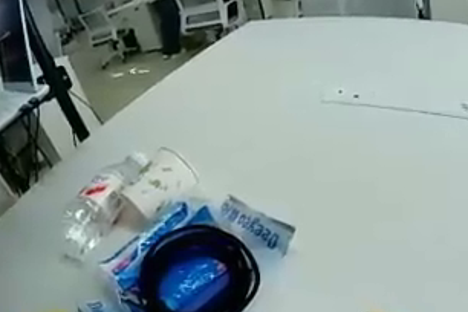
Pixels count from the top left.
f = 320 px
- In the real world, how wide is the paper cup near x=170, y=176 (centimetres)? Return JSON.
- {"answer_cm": 5.2}
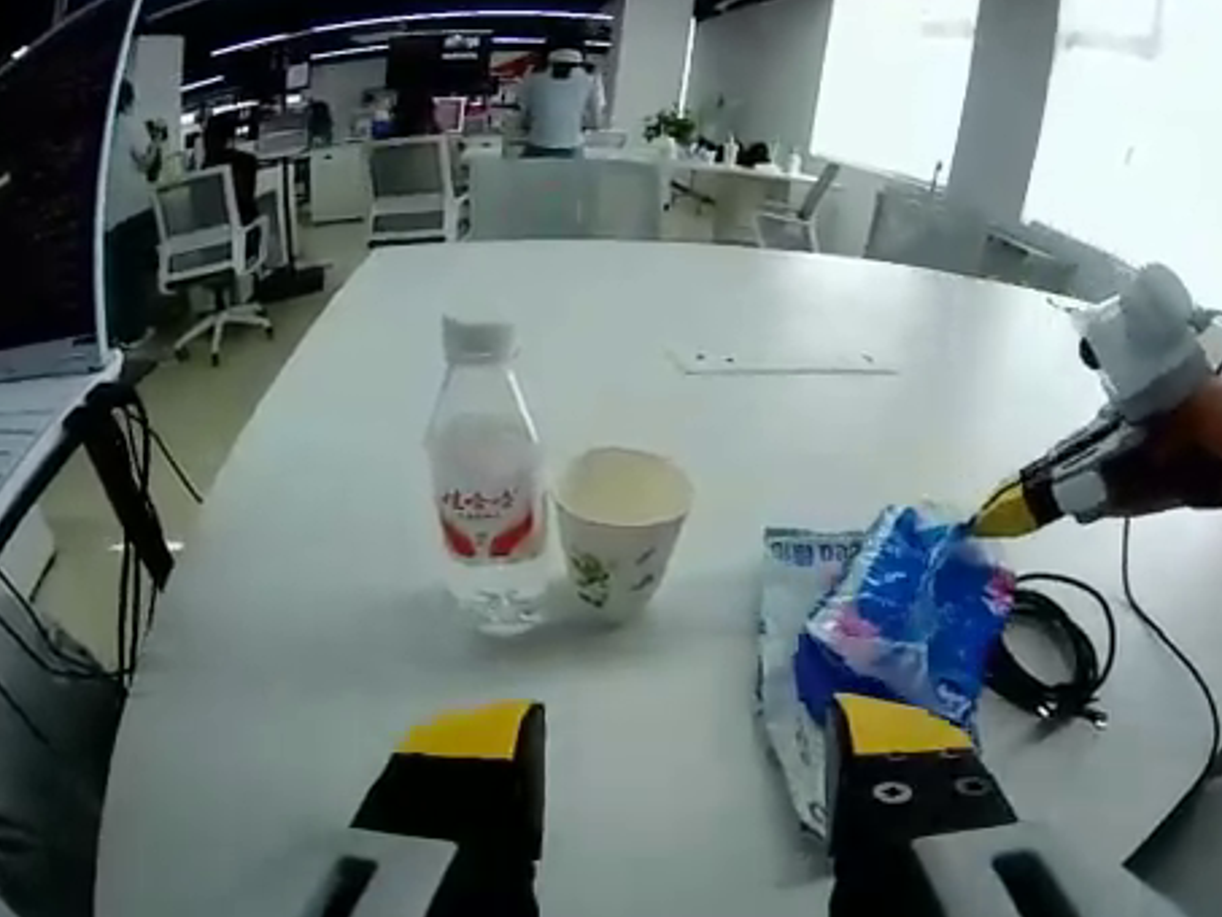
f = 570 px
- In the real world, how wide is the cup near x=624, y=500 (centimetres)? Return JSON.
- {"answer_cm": 6.1}
